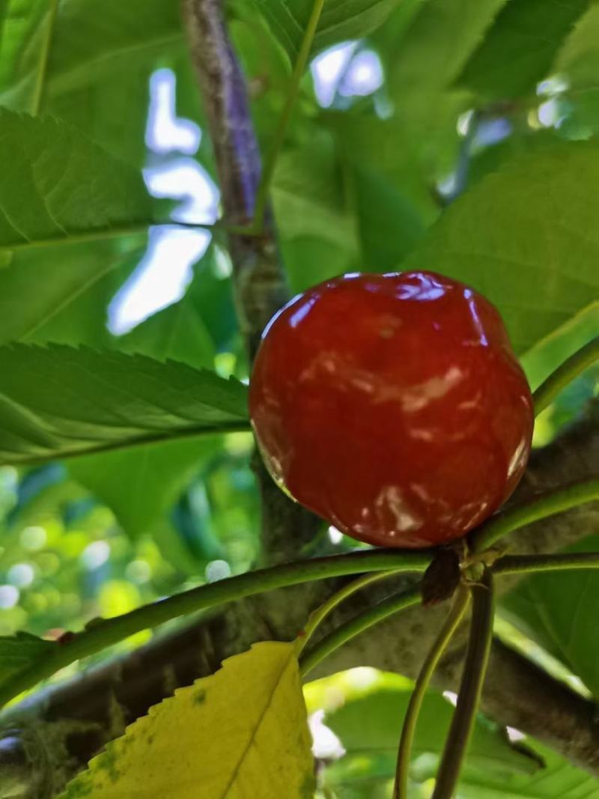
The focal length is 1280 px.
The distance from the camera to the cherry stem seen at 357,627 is 110 mm.
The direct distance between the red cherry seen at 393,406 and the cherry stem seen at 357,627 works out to 23 mm.
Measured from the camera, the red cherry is 97 mm away.
